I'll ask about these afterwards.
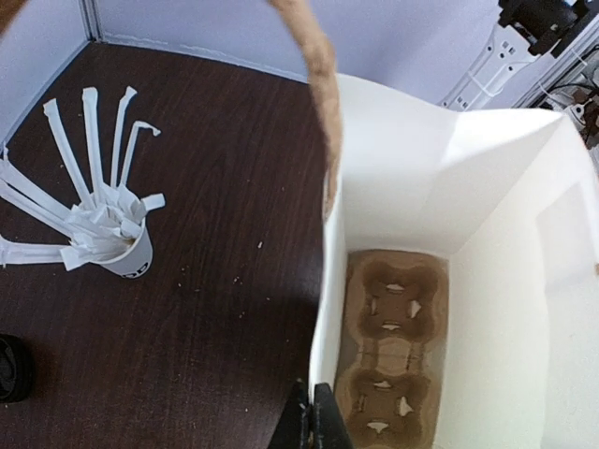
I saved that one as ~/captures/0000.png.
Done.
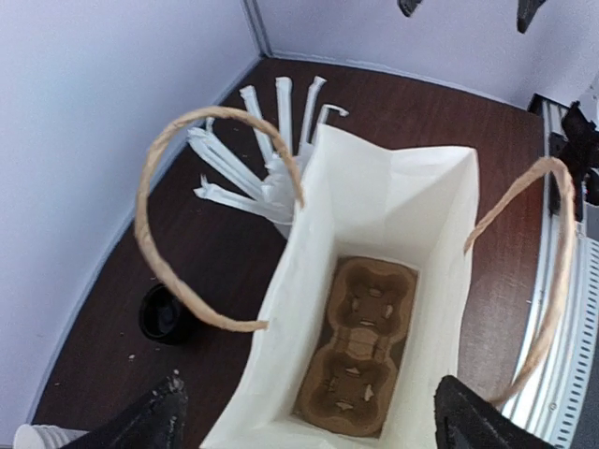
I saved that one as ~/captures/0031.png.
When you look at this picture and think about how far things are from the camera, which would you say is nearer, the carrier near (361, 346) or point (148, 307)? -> The carrier near (361, 346).
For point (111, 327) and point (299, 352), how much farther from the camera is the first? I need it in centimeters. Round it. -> Around 17 centimeters.
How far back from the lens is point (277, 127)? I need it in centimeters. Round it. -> Around 60 centimeters.
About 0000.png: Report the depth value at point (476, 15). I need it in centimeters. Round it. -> Around 43 centimeters.
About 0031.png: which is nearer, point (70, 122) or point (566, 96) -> Point (70, 122).
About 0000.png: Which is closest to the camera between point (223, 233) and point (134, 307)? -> Point (134, 307).
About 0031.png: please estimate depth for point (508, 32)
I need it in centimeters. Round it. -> Around 45 centimeters.
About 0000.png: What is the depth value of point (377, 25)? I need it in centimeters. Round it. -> Around 50 centimeters.
